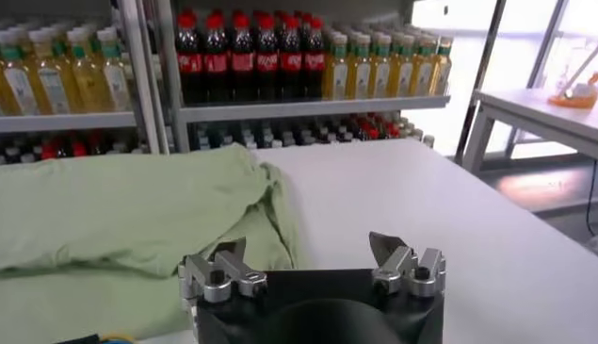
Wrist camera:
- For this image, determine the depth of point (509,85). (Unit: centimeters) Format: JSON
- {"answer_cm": 184.9}
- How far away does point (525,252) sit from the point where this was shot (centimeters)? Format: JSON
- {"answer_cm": 29.3}
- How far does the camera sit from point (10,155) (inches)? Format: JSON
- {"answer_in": 36.3}
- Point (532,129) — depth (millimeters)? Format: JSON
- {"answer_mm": 762}
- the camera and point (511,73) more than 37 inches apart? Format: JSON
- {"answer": true}
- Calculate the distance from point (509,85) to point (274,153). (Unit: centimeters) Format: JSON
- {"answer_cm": 195.5}
